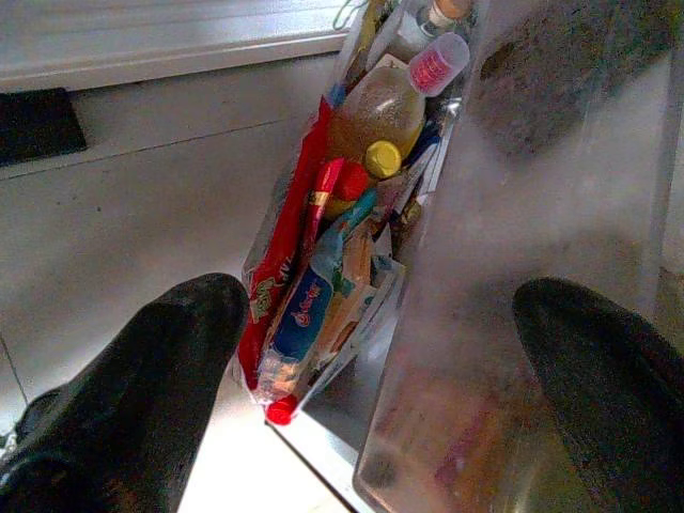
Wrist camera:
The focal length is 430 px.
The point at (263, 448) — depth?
I'd say 63.9 centimeters.
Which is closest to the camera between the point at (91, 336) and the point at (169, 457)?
It's the point at (169, 457).
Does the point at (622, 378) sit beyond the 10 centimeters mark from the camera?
No
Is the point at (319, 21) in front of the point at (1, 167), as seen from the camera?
No
